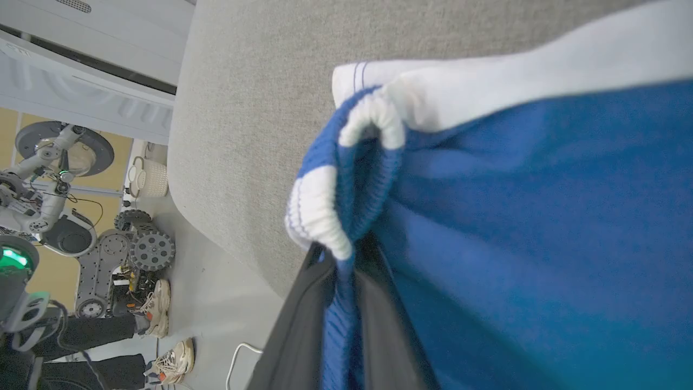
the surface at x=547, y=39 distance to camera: 3.7 in.
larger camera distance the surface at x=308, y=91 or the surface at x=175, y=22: The surface at x=175, y=22.
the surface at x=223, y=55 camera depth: 11.2 in.
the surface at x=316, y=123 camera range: 6.8 in.
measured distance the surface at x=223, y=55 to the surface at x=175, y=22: 35.3 in.
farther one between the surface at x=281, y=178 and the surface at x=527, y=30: The surface at x=281, y=178.
